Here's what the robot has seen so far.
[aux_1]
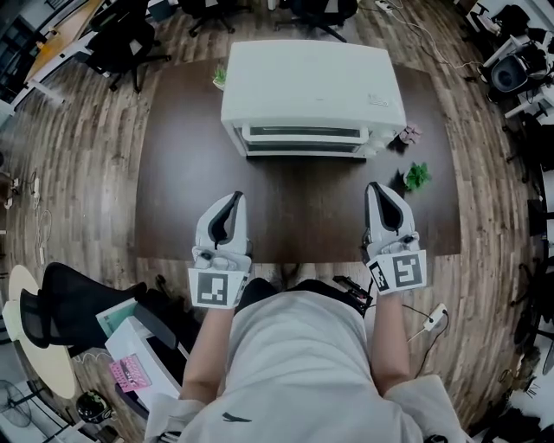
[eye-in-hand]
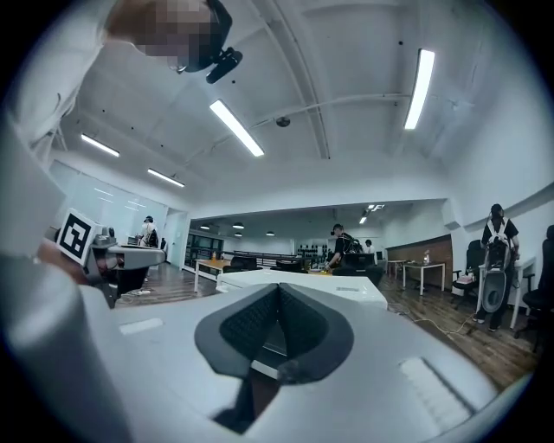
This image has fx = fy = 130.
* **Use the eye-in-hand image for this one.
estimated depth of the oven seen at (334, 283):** 0.32 m
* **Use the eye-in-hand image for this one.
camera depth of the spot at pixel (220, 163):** 3.53 m
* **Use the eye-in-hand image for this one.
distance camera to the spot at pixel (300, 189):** 3.03 m
